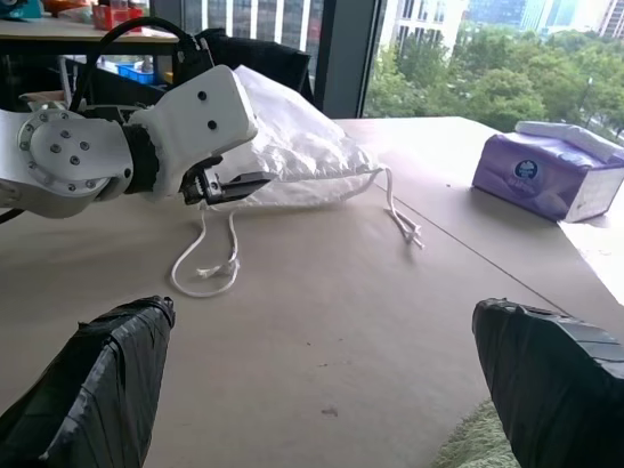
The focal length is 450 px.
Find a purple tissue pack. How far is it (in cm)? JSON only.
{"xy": [553, 171], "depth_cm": 43.9}
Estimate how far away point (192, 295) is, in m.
0.292
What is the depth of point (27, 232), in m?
0.349
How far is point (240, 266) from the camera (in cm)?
32.7
